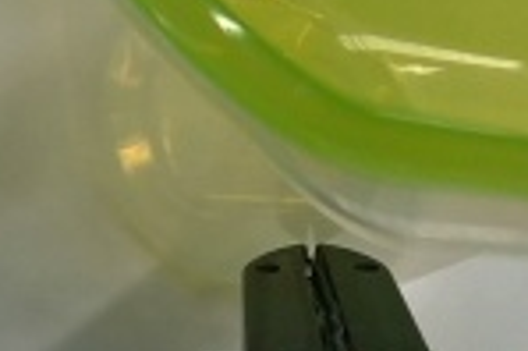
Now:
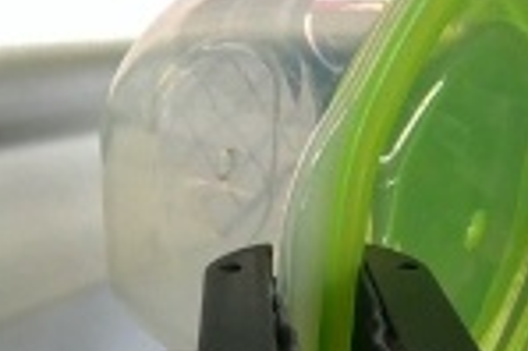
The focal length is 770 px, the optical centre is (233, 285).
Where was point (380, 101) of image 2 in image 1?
moved
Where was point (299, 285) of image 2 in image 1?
moved
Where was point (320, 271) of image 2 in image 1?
moved
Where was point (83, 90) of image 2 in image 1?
out of view
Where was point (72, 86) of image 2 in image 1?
out of view
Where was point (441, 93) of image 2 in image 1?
out of view
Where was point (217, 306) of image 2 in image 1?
on the gripper
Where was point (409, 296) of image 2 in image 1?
on the gripper
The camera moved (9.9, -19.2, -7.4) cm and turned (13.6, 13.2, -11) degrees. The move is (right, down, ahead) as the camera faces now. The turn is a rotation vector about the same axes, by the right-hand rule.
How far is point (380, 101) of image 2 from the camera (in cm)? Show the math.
In image 1: it moved, so can't triangulate
Depth by eye ≈ 9.7 cm
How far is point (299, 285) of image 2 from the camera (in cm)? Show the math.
In image 1: it moved, so can't triangulate
Depth by eye ≈ 10.1 cm
